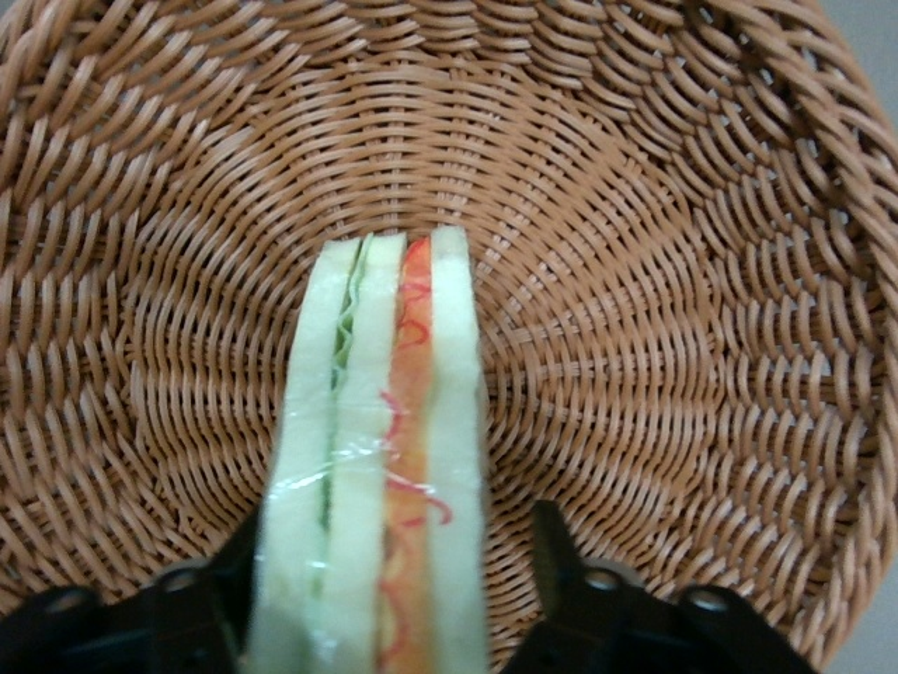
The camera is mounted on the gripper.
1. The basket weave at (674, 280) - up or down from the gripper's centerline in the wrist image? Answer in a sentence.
The gripper should go up.
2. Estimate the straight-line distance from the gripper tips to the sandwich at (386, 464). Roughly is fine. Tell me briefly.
Around 2 in, I'd say.
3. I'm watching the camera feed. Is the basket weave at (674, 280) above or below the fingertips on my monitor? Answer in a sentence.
The basket weave at (674, 280) appears above the fingertips in the camera image.
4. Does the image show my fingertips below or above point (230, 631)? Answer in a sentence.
In the image, the fingertips are above point (230, 631).
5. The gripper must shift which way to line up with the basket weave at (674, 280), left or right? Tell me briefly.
Right.
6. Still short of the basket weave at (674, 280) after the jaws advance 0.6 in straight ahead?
yes
